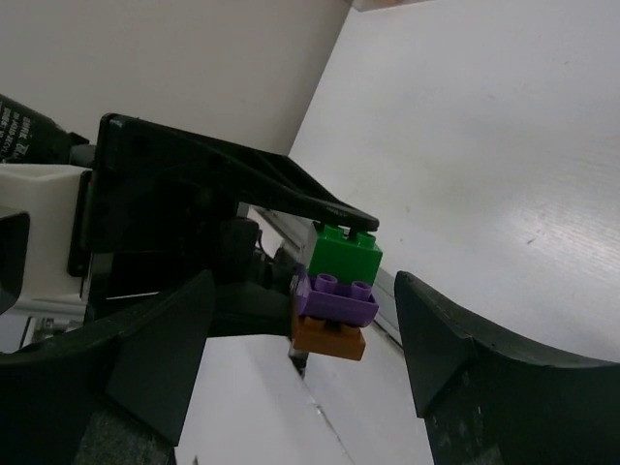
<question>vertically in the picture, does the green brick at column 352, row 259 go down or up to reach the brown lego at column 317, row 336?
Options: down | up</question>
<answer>down</answer>
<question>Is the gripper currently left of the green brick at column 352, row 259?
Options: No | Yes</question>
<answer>Yes</answer>
